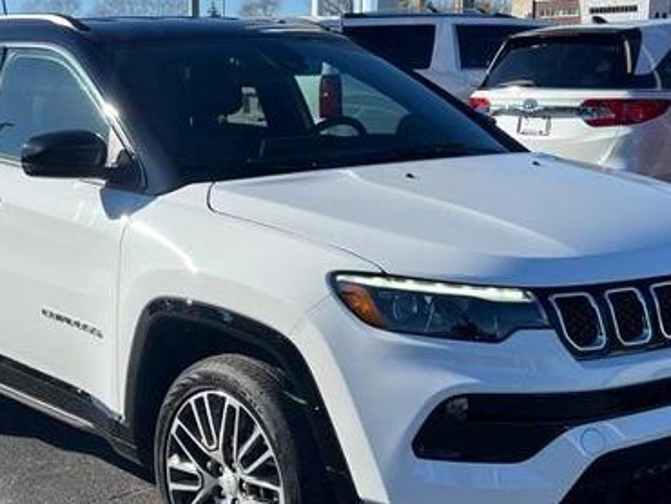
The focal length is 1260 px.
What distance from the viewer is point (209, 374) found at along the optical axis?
375cm

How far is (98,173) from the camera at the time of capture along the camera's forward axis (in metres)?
4.16

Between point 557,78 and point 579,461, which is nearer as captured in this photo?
point 579,461

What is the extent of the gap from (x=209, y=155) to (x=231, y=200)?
1.33 ft

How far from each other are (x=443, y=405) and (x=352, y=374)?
0.26 meters

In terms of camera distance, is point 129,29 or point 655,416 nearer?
point 655,416

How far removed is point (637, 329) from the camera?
344 cm

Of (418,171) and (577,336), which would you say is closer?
(577,336)

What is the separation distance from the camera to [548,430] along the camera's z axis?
3.26m

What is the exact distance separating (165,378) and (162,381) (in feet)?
0.06

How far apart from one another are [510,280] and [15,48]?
253cm

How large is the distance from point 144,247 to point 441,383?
1.20 meters

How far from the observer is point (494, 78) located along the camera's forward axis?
11.1 metres

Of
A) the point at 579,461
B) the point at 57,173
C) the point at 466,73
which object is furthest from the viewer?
the point at 466,73

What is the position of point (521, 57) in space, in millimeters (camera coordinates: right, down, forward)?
(1563, -1645, 10962)

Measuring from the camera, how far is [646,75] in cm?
1034

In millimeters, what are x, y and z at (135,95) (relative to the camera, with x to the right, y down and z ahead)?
(-696, -543, 4358)

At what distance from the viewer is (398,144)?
465cm

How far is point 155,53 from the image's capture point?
4584 mm

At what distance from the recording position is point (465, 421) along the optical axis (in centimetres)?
326

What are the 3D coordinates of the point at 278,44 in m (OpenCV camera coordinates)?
(-0.23, -0.81, 4.95)

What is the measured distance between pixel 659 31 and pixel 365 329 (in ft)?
26.1

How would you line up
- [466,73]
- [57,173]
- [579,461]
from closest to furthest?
[579,461]
[57,173]
[466,73]
